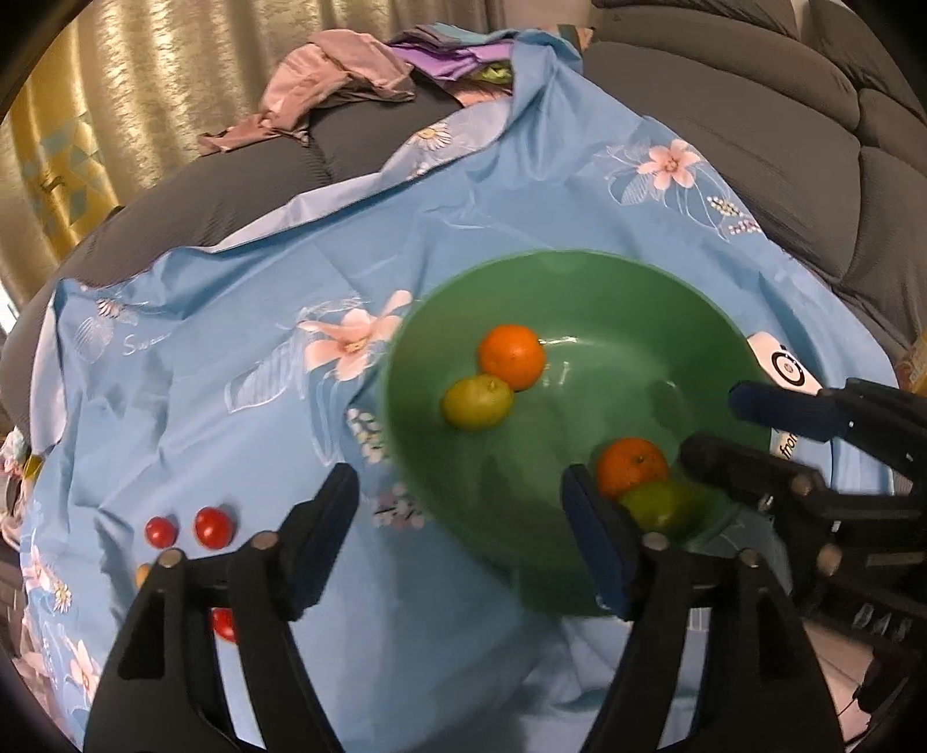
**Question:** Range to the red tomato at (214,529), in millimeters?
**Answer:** 181

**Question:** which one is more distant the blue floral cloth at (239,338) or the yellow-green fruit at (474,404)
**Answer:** blue floral cloth

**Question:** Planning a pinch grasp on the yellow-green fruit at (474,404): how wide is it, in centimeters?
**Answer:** 4.3

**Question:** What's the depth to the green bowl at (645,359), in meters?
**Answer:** 0.238

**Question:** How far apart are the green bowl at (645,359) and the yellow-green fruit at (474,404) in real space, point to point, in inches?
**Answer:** 5.3

